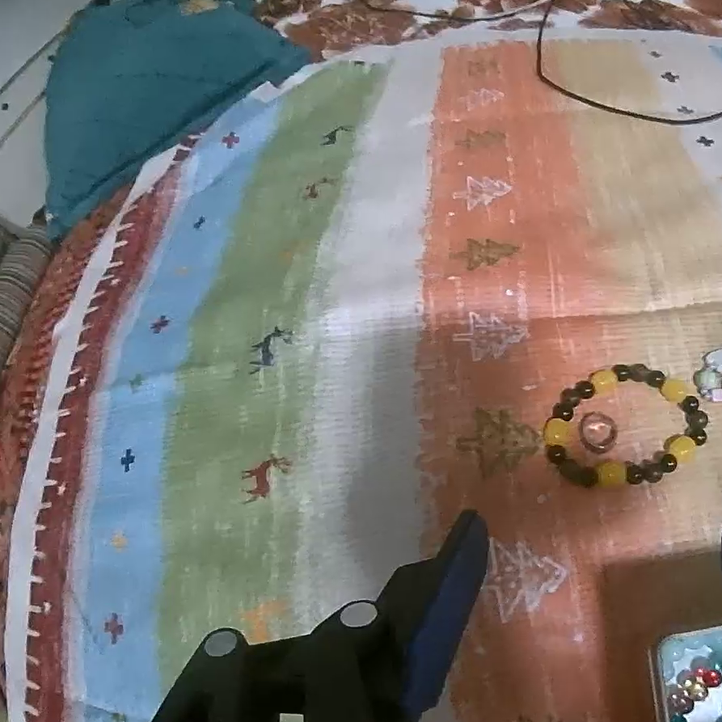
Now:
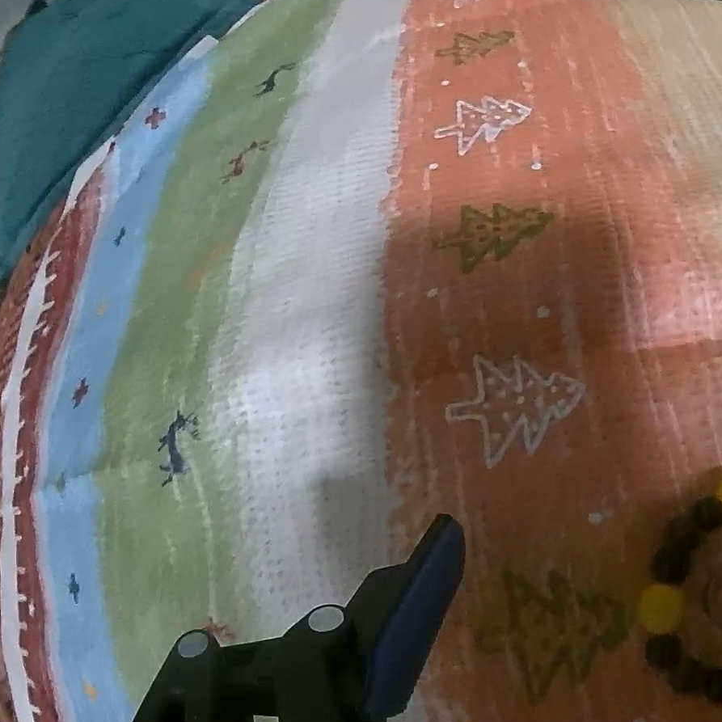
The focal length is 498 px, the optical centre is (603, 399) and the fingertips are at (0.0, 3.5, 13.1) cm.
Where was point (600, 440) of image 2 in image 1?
[532, 354]
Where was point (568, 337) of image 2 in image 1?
[520, 307]
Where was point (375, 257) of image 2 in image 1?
[416, 259]
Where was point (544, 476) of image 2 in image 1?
[502, 368]
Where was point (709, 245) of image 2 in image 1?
[602, 268]
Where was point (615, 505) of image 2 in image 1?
[537, 383]
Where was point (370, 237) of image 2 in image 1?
[413, 248]
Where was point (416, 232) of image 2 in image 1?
[441, 249]
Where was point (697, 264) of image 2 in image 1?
[594, 277]
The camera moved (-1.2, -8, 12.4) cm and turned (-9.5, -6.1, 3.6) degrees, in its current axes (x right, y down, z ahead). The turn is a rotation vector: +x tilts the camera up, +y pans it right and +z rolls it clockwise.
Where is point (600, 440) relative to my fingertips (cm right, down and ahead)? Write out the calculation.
Match in image 1: (532, 354)
Lens distortion: small
Corrected for the turn = (532, 354) rotated by (9.5, 6.1, -3.6) degrees = (579, 273)
Shift in y = 273 - 440 = -167 px
Pixels from centre = 273 - 399 = -126 px
Depth = (focal length * move down - pixels from centre * move ahead) / shift = (498 * (-8) - (-126) * 12.4) / (-167) = (-3984 - (-1562.4)) / (-167) = -2421.6 / (-167) = 14.5 cm
Right of the camera = (x - centre x) * depth / focal length = (600 - 603) * 14.5 / 498 = -0.1 cm
Down from the camera = (y - centre y) * depth / focal length = (440 - 399) * 14.5 / 498 = 1.2 cm
Offset = (right, down, depth) - fingertips = (-0.1, 1.2, 14.5) - (0.0, 3.5, 13.1) = (-0.1, -2.3, 1.4) cm
Between the fingers? no
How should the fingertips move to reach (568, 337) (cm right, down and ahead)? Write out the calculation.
Match in image 1: (520, 307)
Lens distortion: small
Corrected for the turn = (520, 307) rotated by (9.5, 6.1, -3.6) degrees = (563, 224)
Shift in y = 224 - 337 = -113 px
Pixels from centre = 224 - 399 = -175 px
Depth = (focal length * move down - pixels from centre * move ahead) / shift = (498 * (-8) - (-175) * 12.4) / (-113) = (-3984 - (-2170)) / (-113) = -1814 / (-113) = 16.1 cm
Right of the camera = (x - centre x) * depth / focal length = (568 - 603) * 16.1 / 498 = -1.1 cm
Down from the camera = (y - centre y) * depth / focal length = (337 - 399) * 16.1 / 498 = -2.0 cm
Offset = (right, down, depth) - fingertips = (-1.1, -2.0, 16.1) - (0.0, 3.5, 13.1) = (-1.1, -5.5, 3.0) cm
Between the fingers? no
